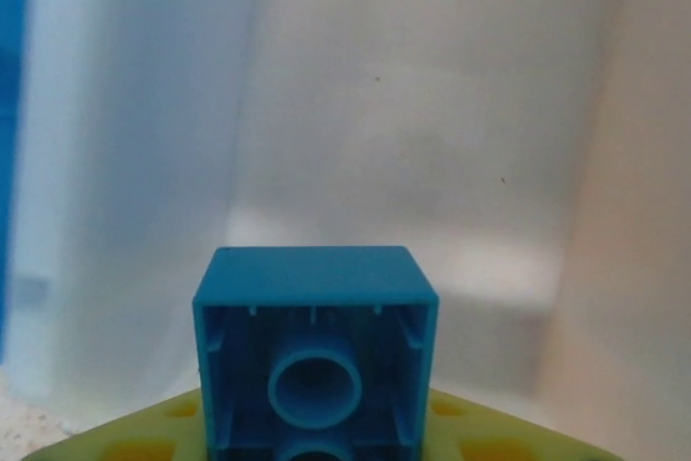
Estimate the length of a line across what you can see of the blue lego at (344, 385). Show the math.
Physical size ≈ 3.1 cm
Edge pixels: (201, 385), (428, 385)
Size in pixels = 428 - 201 = 227 px
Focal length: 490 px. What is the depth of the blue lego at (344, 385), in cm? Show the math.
Distance from the camera = focal length · physical size / size in pixels = 490 · 3.1 / 227 = 6.7 cm
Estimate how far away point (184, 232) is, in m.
0.115
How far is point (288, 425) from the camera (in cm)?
7.1
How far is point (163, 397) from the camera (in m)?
0.117
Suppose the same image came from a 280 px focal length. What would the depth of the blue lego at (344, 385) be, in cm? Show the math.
Distance from the camera = focal length · physical size / size in pixels = 280 · 3.1 / 227 = 3.8 cm
